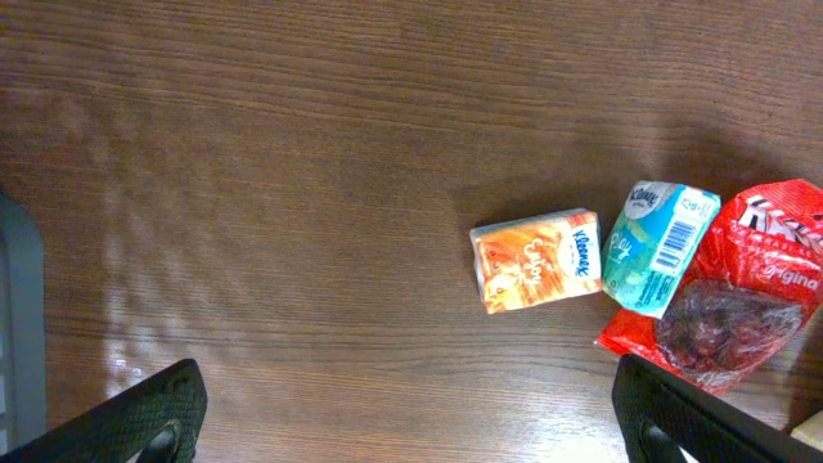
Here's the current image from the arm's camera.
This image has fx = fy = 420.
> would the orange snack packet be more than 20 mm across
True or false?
True
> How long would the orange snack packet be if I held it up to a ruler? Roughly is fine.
Around 77 mm
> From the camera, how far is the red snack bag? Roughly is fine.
Around 252 mm
